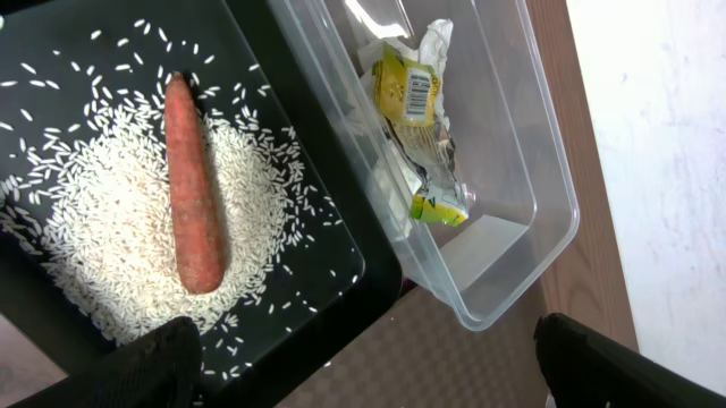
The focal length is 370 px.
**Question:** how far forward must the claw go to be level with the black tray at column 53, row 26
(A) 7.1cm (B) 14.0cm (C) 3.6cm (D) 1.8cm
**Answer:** B

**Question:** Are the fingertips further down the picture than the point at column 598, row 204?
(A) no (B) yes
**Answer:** B

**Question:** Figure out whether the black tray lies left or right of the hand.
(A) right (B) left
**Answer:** B

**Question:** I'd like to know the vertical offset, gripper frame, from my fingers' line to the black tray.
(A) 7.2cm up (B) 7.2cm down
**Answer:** A

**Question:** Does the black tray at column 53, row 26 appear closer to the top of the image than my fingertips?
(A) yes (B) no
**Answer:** A

